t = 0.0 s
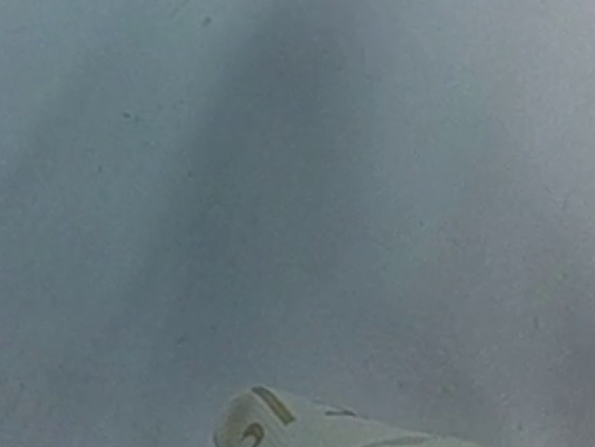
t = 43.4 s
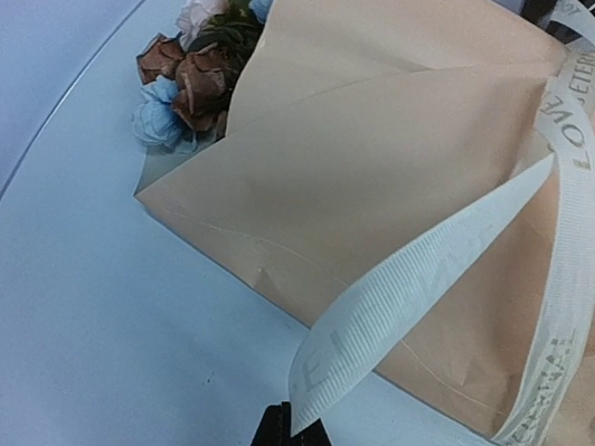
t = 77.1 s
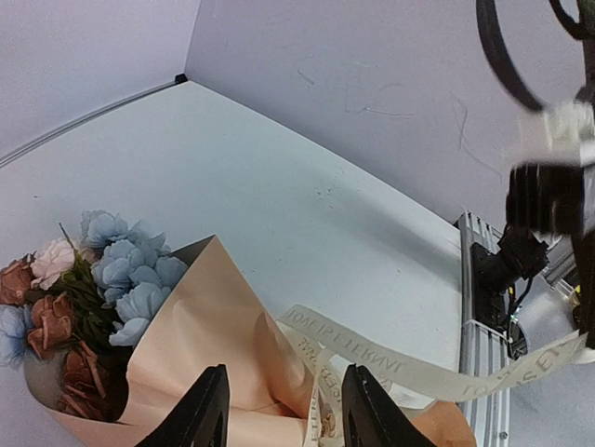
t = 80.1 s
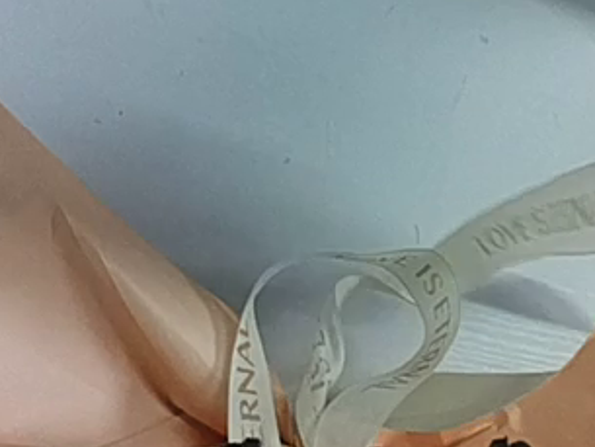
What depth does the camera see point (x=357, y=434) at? 202 mm.
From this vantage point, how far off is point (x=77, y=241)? 198 mm.
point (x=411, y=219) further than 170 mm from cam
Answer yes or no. Yes.
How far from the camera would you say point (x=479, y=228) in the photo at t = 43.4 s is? 96 mm.
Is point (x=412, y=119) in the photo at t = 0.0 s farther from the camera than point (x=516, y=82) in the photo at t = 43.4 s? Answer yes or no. Yes.
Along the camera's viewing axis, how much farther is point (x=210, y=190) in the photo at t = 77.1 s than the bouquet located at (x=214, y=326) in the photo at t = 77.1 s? 240 mm.
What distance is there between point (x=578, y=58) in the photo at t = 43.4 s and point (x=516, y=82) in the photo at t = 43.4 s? 40 mm.
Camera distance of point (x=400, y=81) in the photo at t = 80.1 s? 369 mm.
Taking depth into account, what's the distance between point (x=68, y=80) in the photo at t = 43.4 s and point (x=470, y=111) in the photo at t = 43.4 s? 461 mm.
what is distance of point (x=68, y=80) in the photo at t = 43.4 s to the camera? 398 mm.
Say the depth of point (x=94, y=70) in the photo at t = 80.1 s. 346 mm.
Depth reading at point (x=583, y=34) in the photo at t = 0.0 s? 205 mm.
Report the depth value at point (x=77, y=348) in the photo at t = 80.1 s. 209 mm.
